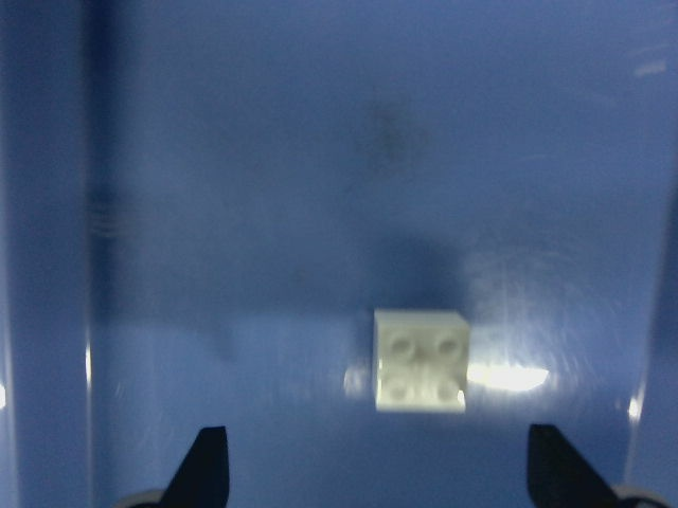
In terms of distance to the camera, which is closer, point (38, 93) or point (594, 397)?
point (38, 93)

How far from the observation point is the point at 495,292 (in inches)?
7.25

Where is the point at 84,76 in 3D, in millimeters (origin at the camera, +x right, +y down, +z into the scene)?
(-93, -63, 175)

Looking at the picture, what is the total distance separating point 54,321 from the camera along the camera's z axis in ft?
0.583

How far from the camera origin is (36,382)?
0.569 ft

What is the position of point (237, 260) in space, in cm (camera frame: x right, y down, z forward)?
(-3.9, 0.3, 17.9)

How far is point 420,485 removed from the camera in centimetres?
19.5

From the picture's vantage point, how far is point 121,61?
17.3 cm

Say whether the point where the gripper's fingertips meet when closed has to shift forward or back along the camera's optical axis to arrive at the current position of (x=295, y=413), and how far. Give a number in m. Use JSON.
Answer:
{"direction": "forward", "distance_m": 0.029}

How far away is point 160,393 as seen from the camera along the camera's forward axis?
0.189m

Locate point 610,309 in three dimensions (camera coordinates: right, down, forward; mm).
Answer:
(102, 22, 187)

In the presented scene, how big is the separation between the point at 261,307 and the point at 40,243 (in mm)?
80

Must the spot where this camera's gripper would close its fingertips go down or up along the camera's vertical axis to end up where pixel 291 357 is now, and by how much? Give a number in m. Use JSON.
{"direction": "up", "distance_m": 0.019}

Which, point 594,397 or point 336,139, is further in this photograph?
point 594,397

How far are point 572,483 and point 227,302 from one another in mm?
123

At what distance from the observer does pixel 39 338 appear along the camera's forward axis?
0.173 meters

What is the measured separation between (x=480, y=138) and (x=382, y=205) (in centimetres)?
4.2

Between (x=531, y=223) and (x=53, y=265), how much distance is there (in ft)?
0.569

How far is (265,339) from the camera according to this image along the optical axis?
0.605 ft

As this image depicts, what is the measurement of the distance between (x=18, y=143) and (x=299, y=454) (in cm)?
15.0

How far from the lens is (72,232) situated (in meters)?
0.179

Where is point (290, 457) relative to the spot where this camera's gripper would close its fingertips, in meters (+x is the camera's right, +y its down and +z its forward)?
(-0.033, 0.022, 0.032)

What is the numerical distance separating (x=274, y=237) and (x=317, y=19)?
7.7 cm

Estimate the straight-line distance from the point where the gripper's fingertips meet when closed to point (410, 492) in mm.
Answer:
53
